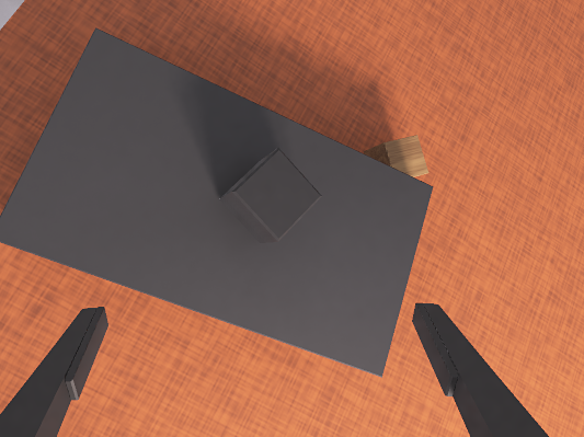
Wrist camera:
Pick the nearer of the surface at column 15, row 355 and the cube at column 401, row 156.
the surface at column 15, row 355
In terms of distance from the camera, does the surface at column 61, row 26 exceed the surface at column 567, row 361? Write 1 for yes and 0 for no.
0
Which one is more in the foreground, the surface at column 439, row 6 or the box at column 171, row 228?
the box at column 171, row 228
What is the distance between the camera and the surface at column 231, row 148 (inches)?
roughly 10.4 inches
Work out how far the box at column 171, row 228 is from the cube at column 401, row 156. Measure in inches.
roughly 7.1 inches
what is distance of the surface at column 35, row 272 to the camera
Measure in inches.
roughly 10.5 inches
